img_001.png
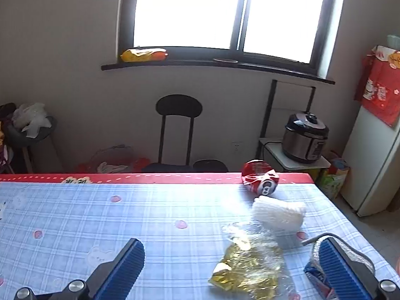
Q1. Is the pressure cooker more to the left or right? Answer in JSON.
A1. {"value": "right"}

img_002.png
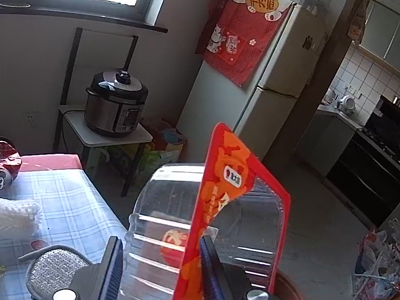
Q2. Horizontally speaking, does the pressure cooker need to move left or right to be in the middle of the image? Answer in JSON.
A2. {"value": "right"}

